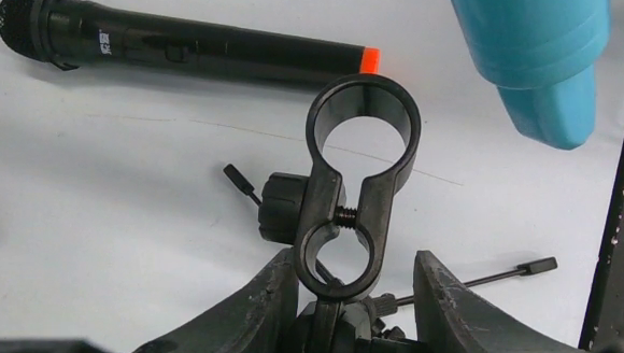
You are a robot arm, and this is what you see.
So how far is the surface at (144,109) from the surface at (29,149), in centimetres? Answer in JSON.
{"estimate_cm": 8.5}
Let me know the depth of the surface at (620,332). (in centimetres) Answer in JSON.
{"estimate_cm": 25.7}
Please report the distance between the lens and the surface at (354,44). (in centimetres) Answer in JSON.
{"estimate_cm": 32.1}
